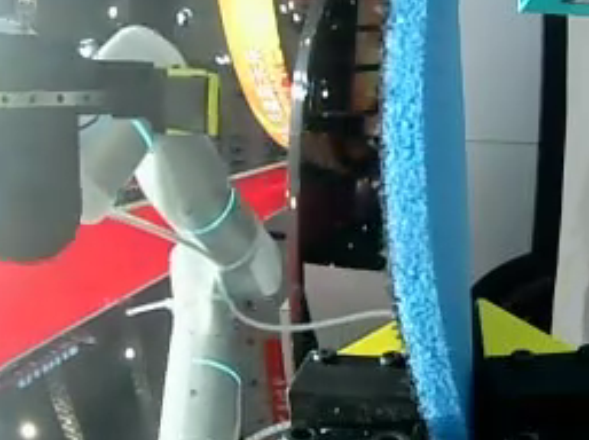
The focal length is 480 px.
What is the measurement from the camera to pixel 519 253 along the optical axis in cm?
246.6

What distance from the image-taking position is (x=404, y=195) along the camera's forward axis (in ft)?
0.20

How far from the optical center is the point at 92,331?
5473 mm

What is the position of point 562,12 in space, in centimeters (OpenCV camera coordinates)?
(34.6, -27.4, 52.9)

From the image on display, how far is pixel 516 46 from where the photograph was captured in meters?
2.25

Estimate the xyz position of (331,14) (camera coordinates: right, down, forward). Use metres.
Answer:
(0.164, -1.115, 2.511)

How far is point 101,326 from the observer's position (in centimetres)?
559.5

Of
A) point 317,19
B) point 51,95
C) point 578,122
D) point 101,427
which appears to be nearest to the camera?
point 51,95

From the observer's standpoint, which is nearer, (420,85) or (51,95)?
(420,85)

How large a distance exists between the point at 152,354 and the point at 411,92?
6.83 meters

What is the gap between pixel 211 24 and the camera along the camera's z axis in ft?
20.52

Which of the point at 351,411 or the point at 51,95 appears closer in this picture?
the point at 351,411

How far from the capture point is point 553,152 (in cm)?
230.8

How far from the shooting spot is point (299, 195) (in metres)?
2.79

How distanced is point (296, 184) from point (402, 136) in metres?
2.72

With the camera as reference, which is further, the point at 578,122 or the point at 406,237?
the point at 578,122

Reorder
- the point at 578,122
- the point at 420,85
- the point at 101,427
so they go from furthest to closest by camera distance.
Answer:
the point at 101,427, the point at 578,122, the point at 420,85

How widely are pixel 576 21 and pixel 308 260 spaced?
2.32 metres

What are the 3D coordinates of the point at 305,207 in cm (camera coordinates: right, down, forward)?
(6.6, -7.3, 281.2)

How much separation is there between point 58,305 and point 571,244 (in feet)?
16.92

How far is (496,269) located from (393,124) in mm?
2678

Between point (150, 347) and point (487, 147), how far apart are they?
5.34m

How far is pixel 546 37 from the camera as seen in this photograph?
2192 millimetres
